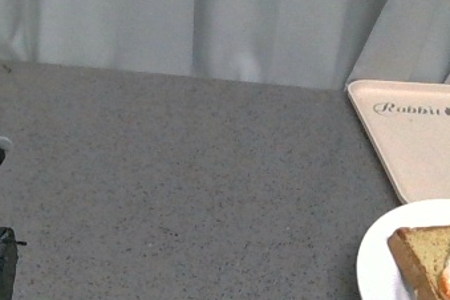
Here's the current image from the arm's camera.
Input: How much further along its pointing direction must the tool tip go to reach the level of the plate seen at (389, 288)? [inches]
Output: 7.9 in
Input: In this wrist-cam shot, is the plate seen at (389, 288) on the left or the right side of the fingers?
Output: right
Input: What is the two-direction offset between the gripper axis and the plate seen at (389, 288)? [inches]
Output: right: 5.5 in; down: 8.3 in
